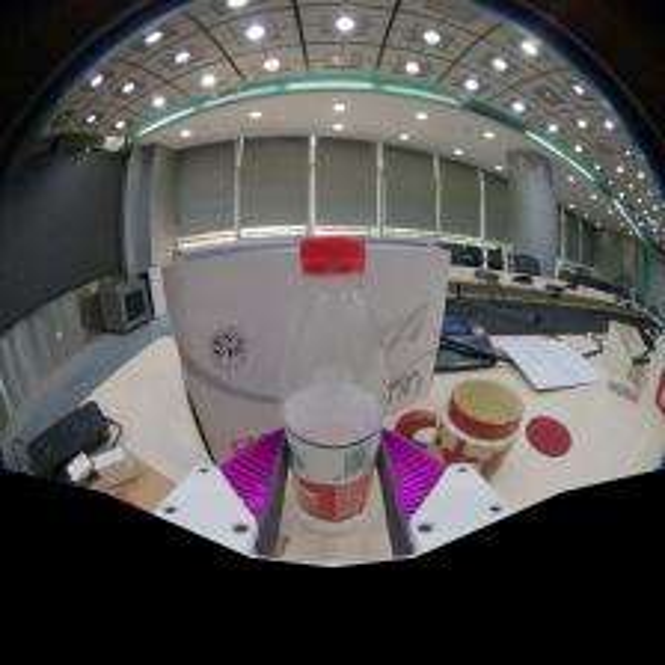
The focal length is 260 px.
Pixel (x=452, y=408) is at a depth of 0.21 meters.
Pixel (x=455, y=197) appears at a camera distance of 4.79 meters.
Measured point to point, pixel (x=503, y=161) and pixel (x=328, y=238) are 6.17 meters apart.
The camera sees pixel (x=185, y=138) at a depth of 2.84 meters.
